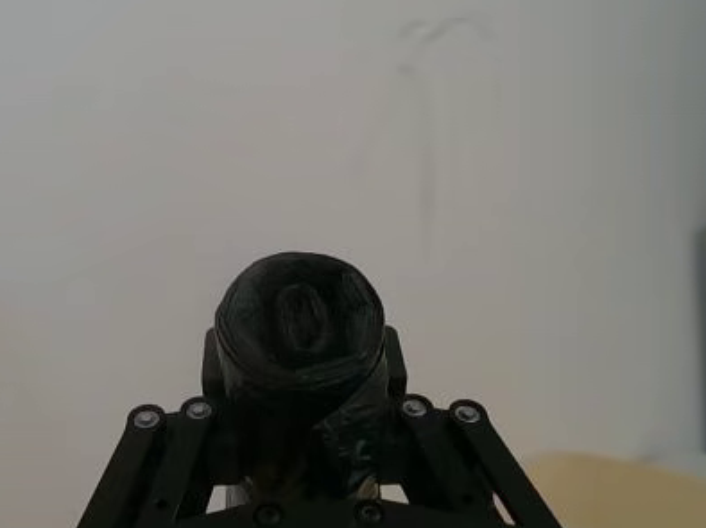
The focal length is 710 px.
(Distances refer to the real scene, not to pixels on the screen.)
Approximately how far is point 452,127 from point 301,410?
0.430 meters

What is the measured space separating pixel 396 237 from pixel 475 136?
0.386 feet

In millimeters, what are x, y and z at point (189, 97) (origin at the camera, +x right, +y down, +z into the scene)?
(-93, -95, 395)

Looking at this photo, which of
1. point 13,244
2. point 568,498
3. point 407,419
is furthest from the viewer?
point 568,498

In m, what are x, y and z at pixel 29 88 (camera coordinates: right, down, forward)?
(-0.159, -0.086, 0.332)

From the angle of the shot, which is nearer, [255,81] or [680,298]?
[255,81]

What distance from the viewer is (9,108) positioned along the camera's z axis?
327mm

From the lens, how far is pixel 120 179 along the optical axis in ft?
1.211

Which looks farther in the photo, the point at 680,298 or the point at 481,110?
the point at 680,298

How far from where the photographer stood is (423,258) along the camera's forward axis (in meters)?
0.532

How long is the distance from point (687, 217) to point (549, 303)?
288 mm

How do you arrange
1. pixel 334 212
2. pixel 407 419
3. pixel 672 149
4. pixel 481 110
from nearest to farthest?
pixel 407 419
pixel 334 212
pixel 481 110
pixel 672 149

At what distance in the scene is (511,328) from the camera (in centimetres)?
61.1

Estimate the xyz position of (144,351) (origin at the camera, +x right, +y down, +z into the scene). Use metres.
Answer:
(-0.117, 0.049, 0.386)

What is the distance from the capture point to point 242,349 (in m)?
0.150

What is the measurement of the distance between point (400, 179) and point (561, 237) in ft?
0.698

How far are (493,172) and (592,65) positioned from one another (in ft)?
0.596

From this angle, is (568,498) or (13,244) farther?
(568,498)

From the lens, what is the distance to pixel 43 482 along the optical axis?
0.352m

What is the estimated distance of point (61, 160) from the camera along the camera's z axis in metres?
0.346

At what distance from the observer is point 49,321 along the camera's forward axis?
1.141 feet

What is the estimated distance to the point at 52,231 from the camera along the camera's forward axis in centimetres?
34.5

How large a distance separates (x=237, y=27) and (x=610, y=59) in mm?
428
